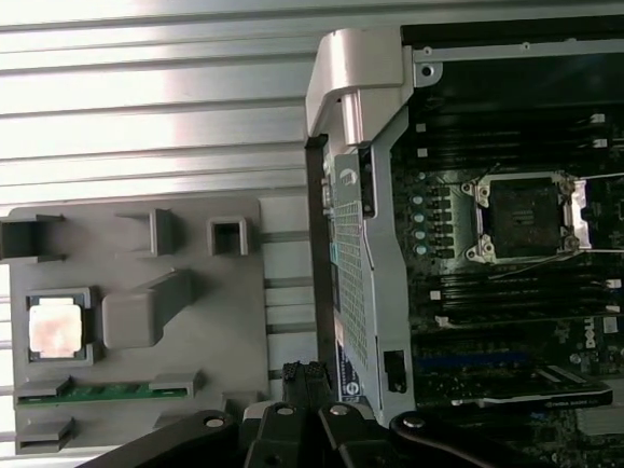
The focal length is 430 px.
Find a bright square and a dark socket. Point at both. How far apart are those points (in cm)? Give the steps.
Bright square: pixel (55, 327), depth ≈ 35.0 cm
Dark socket: pixel (527, 219), depth ≈ 35.5 cm
Difference across the image ≈ 40.2 cm
Depth difference = 35.5 - 35.0 = 0.5 cm
Straight-line distance = sqrt(difference across the image^2 + depth difference^2) = sqrt(40.2^2 + 0.5^2) = 40.2 cm
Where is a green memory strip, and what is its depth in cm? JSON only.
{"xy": [107, 395], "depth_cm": 34.5}
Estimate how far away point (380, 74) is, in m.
0.208
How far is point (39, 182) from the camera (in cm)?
37.6
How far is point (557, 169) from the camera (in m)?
0.356
